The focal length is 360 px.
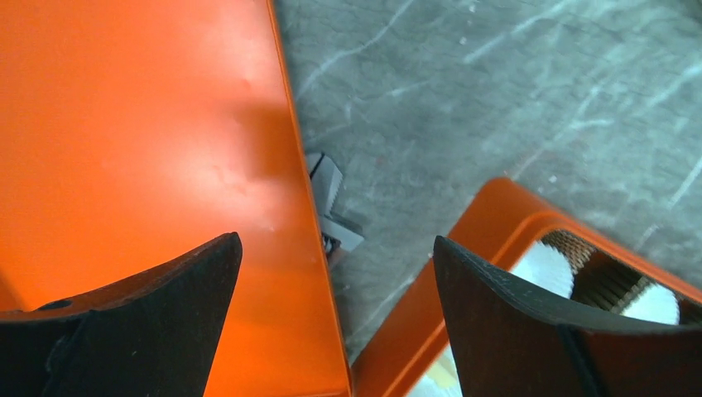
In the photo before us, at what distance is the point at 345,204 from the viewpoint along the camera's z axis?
0.739 ft

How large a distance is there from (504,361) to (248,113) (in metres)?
0.160

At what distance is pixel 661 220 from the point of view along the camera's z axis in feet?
0.858

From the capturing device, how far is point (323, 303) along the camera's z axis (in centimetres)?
23.9

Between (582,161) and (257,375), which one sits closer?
(582,161)

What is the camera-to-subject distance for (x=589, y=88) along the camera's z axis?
0.696 ft

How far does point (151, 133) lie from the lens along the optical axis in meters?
0.185

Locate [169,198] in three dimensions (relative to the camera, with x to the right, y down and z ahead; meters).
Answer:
(-0.102, -0.002, 0.200)

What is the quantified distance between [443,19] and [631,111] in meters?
0.138

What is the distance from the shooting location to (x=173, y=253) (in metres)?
0.214

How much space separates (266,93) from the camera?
7.22 inches

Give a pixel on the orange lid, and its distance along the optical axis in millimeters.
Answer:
(149, 124), 183 millimeters

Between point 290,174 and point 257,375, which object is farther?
point 257,375

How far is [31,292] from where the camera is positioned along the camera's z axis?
0.705 ft

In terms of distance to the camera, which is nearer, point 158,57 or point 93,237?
point 158,57

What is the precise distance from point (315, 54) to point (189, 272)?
0.432ft

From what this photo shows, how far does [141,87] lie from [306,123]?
0.084 meters

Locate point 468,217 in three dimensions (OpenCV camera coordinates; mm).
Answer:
(76, 11, 231)
